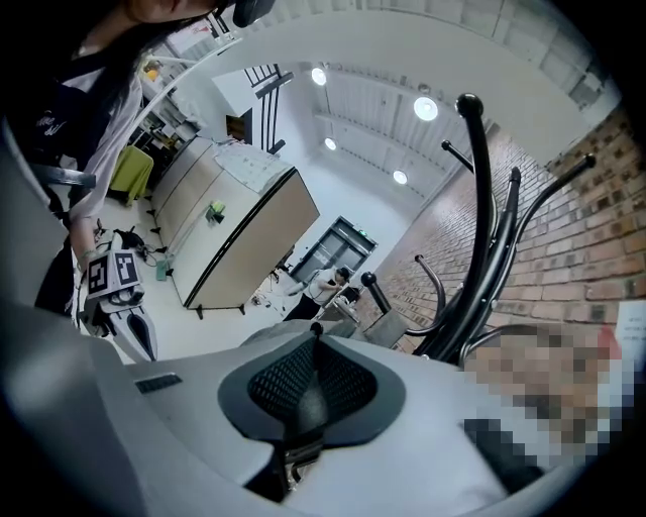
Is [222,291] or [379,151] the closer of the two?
[222,291]

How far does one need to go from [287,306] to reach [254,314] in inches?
40.30

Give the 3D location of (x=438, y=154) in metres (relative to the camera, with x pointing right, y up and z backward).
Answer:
(2.811, 2.444, -2.705)

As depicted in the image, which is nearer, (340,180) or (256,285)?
(256,285)

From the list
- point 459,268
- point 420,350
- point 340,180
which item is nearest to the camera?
point 420,350

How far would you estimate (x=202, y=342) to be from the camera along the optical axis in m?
1.018

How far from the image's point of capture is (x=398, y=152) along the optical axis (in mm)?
3418

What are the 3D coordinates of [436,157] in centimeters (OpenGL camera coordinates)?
(281.4, 244.0, -279.3)

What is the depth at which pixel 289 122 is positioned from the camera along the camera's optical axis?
3.194m

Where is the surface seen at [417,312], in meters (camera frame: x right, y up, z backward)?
(0.661, -0.385, -0.913)

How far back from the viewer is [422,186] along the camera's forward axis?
376.0 cm

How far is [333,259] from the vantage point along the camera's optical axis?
4.604m

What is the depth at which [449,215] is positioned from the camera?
5.051 feet

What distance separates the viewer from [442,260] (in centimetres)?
108.0

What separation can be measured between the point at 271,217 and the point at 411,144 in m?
4.081

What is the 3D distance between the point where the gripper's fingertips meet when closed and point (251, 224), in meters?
1.295

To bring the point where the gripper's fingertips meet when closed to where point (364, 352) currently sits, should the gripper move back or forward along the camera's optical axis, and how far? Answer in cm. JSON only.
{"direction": "back", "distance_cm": 2.7}

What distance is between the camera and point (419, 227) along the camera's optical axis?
110.88 inches

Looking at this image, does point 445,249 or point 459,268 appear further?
point 445,249

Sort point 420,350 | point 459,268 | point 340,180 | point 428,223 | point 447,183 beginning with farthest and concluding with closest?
point 340,180 → point 447,183 → point 428,223 → point 459,268 → point 420,350

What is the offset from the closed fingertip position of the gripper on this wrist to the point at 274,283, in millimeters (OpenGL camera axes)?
(-1103, -569, -3346)

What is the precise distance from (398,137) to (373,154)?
0.998 meters

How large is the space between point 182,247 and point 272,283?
2258 millimetres

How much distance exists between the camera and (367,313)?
6.210 ft

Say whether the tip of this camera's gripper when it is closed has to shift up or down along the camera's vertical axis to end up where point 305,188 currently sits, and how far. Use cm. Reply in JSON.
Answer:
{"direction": "up", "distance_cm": 72.0}

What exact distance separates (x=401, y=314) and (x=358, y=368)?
50.10 inches

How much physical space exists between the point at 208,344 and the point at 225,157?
6.478ft
